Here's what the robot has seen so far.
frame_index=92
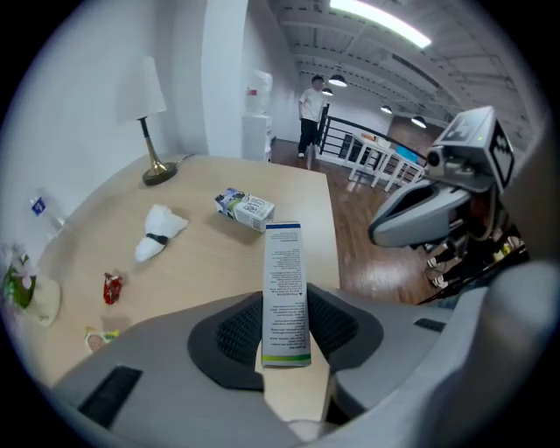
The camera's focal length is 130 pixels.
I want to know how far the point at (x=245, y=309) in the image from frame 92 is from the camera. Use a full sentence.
By my estimate, the point at (x=245, y=309) in the image from frame 92 is 7.5 centimeters from the camera.
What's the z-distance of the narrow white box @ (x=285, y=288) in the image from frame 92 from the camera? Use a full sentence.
The range from the camera to the narrow white box @ (x=285, y=288) in the image from frame 92 is 9.6 centimeters.
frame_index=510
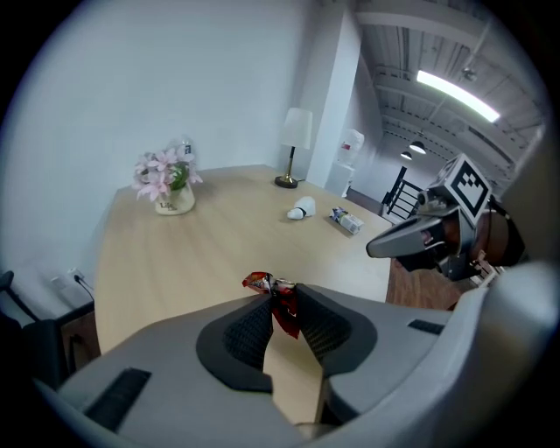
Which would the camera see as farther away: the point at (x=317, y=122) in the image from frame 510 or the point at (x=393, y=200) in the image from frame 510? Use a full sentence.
When the point at (x=317, y=122) in the image from frame 510 and the point at (x=393, y=200) in the image from frame 510 are compared by camera distance, the farther is the point at (x=393, y=200) in the image from frame 510.
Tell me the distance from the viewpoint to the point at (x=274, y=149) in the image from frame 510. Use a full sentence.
In camera coordinates, the point at (x=274, y=149) in the image from frame 510 has a depth of 106.4 centimeters.
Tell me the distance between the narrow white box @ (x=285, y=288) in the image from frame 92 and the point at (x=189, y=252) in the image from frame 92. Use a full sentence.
A string stretched from the narrow white box @ (x=285, y=288) in the image from frame 92 to the point at (x=189, y=252) in the image from frame 92 would measure 19.7 centimeters.
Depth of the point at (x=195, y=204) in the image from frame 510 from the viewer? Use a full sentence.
From where the picture was taken, the point at (x=195, y=204) in the image from frame 510 is about 40.2 centimeters away.
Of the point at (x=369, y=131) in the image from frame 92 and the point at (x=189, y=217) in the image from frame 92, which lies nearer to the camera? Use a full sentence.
Between the point at (x=369, y=131) in the image from frame 92 and the point at (x=189, y=217) in the image from frame 92, the one that comes first in depth is the point at (x=189, y=217) in the image from frame 92.
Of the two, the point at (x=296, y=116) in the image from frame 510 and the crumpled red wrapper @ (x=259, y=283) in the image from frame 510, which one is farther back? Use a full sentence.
When the point at (x=296, y=116) in the image from frame 510 and the crumpled red wrapper @ (x=259, y=283) in the image from frame 510 are compared by camera distance, the farther is the point at (x=296, y=116) in the image from frame 510.
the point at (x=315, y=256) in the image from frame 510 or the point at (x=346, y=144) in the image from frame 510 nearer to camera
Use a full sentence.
For the point at (x=315, y=256) in the image from frame 510 versus the point at (x=346, y=144) in the image from frame 510, closer to the camera is the point at (x=315, y=256) in the image from frame 510.
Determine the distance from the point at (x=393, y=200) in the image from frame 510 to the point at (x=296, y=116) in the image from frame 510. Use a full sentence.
The segment joining the point at (x=393, y=200) in the image from frame 510 and the point at (x=296, y=116) in the image from frame 510 has a length of 374.5 centimeters.
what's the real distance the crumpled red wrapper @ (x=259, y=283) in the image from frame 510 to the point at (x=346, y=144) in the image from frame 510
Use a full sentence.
In the real scene, the crumpled red wrapper @ (x=259, y=283) in the image from frame 510 and the point at (x=346, y=144) in the image from frame 510 are separated by 190.8 centimeters, point to point.
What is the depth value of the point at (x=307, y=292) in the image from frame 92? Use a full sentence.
In camera coordinates, the point at (x=307, y=292) in the image from frame 92 has a depth of 9.7 centimeters.
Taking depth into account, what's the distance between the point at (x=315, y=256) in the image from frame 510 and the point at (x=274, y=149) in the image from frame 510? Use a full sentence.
The distance of the point at (x=315, y=256) in the image from frame 510 from the point at (x=274, y=149) in the image from frame 510 is about 104.2 centimeters.
